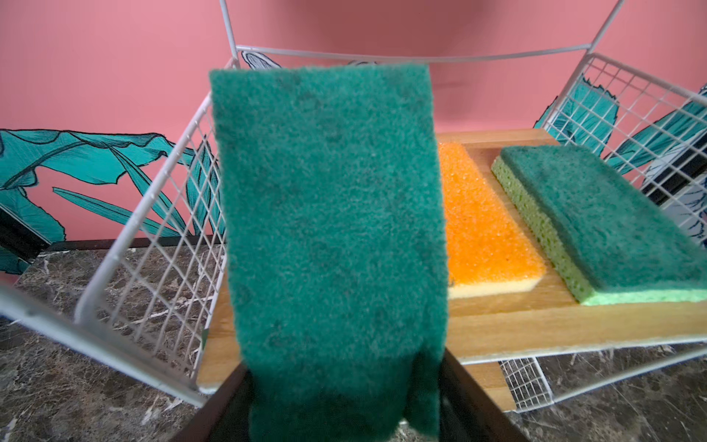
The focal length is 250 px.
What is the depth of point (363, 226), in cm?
7.6
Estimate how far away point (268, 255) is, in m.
0.07
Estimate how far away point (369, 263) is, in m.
0.08
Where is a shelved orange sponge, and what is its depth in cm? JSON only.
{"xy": [494, 264], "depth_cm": 13.0}
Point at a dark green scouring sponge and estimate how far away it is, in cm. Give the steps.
Position in the image: (332, 201)
Edges: (228, 261), (444, 242)
Size in pixels = √((444 − 228)² + (261 − 242)²) = 217 px
Actual size ≈ 6.6 cm
Distance = focal length × actual size / size in pixels = 250 × 6.6 / 217 = 7.6 cm
